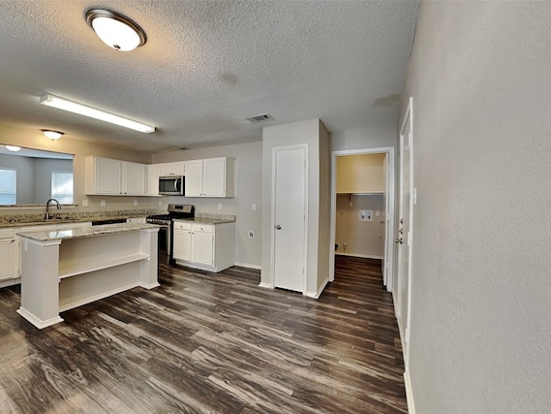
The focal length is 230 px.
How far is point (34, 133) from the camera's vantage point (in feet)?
12.3

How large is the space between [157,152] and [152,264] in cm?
319

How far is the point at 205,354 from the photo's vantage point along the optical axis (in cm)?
191

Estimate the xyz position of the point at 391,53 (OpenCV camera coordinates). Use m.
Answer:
(0.88, -1.16, 1.71)

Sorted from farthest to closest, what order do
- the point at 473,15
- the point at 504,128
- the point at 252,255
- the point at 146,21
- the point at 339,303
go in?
1. the point at 252,255
2. the point at 339,303
3. the point at 146,21
4. the point at 473,15
5. the point at 504,128

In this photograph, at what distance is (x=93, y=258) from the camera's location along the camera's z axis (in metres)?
2.80

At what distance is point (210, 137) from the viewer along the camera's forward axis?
3983mm

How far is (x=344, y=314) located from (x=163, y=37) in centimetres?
302

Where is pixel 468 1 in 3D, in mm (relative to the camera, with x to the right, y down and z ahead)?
(568, -604, 658)

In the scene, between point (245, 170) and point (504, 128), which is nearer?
point (504, 128)

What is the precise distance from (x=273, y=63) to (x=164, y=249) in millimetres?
3960

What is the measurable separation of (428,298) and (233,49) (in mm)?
2011

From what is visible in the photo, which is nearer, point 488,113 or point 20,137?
point 488,113

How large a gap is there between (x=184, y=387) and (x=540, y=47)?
7.28 feet

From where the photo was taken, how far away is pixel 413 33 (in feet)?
4.91

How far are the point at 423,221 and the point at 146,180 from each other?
547cm

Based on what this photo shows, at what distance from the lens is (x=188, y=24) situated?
1.48 metres

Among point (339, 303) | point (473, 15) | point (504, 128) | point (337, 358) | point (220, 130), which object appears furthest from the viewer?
point (220, 130)

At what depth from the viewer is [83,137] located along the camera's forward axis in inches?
161

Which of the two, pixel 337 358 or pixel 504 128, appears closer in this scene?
pixel 504 128

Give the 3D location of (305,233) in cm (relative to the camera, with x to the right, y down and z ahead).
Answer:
(41, 36, 309)

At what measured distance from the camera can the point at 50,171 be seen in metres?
5.53

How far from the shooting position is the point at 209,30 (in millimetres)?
1522
